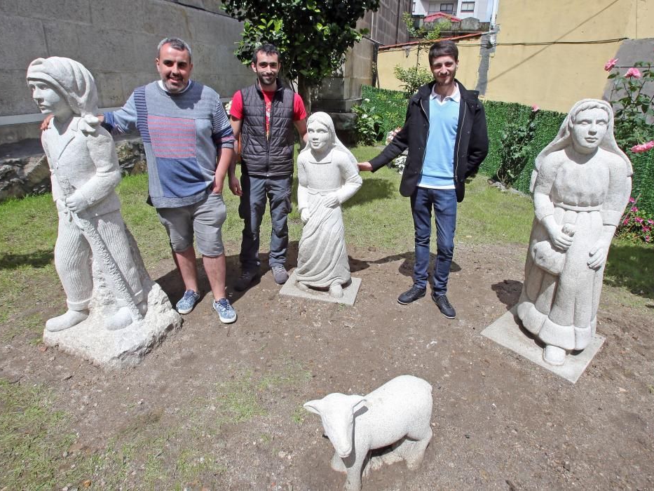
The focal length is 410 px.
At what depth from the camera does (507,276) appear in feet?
15.1

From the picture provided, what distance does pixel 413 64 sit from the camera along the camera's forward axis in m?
12.6

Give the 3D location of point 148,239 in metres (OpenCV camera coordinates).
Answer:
(-2.22, -0.07, 5.09)

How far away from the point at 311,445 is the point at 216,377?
34.8 inches

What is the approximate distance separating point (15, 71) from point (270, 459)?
6119 millimetres

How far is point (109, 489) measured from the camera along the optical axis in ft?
7.21

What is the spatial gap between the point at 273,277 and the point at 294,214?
1994 mm

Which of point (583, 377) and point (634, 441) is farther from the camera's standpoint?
point (583, 377)

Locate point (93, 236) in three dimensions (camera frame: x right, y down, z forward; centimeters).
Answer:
(-164, -7, 287)

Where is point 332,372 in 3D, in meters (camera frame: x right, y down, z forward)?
(0.04, 0.94, 3.04)

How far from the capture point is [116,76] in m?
6.81

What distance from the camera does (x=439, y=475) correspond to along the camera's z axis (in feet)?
7.62

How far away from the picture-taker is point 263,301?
3927mm

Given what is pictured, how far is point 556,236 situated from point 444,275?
1.06m

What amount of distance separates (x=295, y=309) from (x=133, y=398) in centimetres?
151

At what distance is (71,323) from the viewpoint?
315 centimetres

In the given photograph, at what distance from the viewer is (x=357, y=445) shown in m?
2.09

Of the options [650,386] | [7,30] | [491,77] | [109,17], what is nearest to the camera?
[650,386]

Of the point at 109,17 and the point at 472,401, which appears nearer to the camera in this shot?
the point at 472,401

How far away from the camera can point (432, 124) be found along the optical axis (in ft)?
11.2

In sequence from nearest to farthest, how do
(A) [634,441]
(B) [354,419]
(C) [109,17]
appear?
(B) [354,419] → (A) [634,441] → (C) [109,17]

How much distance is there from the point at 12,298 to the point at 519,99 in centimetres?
1050

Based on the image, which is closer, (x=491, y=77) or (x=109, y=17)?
(x=109, y=17)
